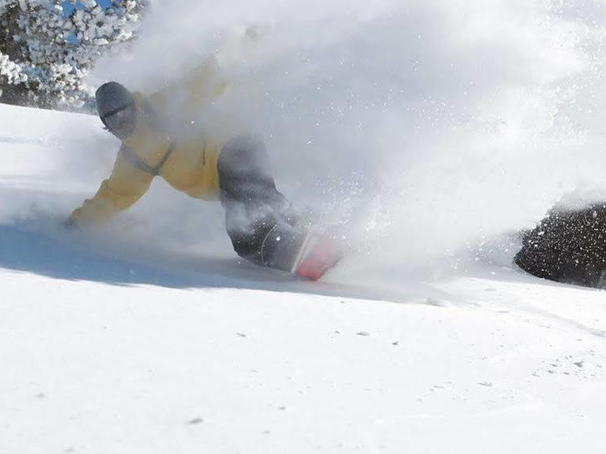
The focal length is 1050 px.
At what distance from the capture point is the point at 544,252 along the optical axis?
825 centimetres

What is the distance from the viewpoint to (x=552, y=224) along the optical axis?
26.9ft

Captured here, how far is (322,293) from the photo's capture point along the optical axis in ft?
17.5

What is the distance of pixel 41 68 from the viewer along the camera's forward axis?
2608 cm

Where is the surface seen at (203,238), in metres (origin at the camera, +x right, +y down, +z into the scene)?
(-0.64, 0.07, 6.66)

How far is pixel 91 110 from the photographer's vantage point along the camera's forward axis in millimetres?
22950

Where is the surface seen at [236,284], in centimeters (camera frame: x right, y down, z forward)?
(-34, 28, 524)

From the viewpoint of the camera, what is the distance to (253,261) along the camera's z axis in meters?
5.90

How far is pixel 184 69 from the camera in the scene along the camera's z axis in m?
6.12

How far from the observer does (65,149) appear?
8147 millimetres

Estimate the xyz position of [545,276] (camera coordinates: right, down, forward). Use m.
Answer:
(1.81, 0.36, 8.17)

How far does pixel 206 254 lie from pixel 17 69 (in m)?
20.7

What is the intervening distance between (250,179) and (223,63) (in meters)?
0.76

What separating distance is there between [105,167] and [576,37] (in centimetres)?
334

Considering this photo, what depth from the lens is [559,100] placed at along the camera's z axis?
6.75 metres
